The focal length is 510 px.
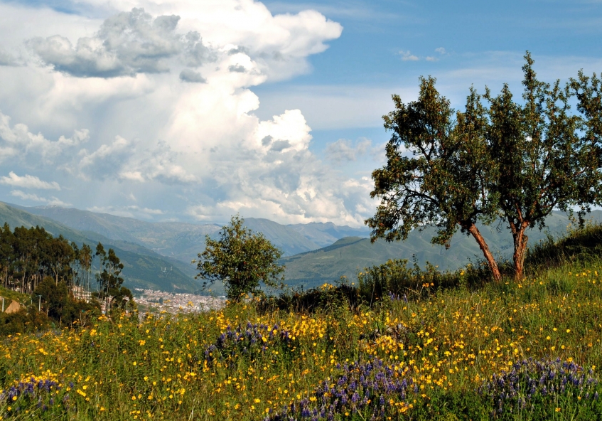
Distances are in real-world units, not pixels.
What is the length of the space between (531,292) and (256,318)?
6.92 metres

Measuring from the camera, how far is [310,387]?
307 inches

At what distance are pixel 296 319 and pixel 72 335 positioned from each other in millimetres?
5389

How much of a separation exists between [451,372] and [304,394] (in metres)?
2.37

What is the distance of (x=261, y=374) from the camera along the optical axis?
9230 mm

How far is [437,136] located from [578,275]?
11471 mm

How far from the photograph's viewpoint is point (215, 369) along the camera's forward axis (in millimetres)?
9527

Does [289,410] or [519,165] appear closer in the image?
[289,410]

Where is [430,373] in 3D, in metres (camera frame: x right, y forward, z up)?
(2.03, 7.96, -2.55)

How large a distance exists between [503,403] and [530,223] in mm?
18435

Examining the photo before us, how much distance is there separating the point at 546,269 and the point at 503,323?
7.94 metres

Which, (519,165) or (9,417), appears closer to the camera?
(9,417)

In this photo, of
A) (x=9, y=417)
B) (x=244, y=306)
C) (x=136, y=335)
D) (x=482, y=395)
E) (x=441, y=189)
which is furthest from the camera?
(x=441, y=189)

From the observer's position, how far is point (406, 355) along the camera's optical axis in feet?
29.6

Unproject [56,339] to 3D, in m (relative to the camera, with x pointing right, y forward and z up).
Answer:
(-5.69, 12.17, -3.01)

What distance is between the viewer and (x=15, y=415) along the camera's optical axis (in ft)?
27.4

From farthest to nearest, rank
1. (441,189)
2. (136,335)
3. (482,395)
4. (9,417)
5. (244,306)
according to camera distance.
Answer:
(441,189) > (244,306) > (136,335) > (9,417) > (482,395)

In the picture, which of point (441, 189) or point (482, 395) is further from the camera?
point (441, 189)

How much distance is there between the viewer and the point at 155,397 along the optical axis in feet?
28.2

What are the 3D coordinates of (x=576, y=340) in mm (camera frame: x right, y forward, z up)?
(4899, 8938, -2317)

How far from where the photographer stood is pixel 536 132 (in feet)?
73.8

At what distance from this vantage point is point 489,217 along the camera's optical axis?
2180 centimetres

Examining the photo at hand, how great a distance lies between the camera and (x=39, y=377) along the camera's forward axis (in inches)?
361
